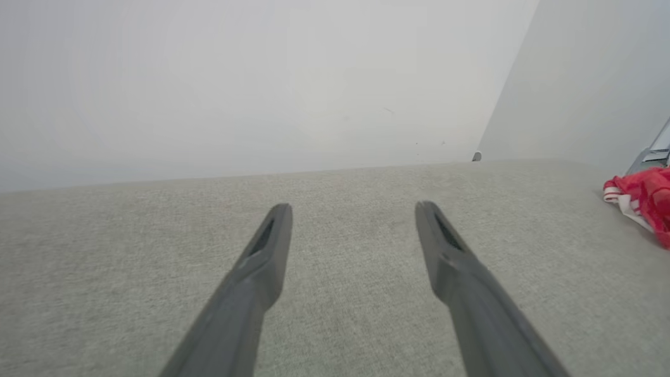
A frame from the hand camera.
Query: What's the distance to point column 345, row 205 from the camera position?
Result: 26.4cm
Query: Which of point column 437, row 375 and point column 641, row 222 is at the front, depth-wise?
Result: Point column 437, row 375
Query: Find the distance between point column 49, row 362 and the camera.
Result: 14.8cm
Query: am i right that point column 342, row 336 is further from camera than point column 290, row 110
Reply YES or NO.
Result: NO
Query: In this picture, how far from the camera is point column 311, row 10?
Result: 38.8cm
